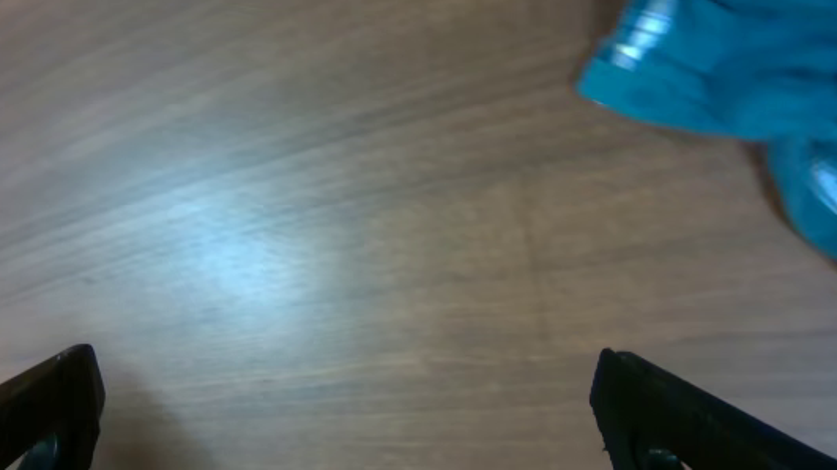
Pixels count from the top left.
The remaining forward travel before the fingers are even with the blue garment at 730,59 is 0.17 metres.
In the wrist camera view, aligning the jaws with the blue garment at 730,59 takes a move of 0.18 metres to the right and 0.03 metres up.
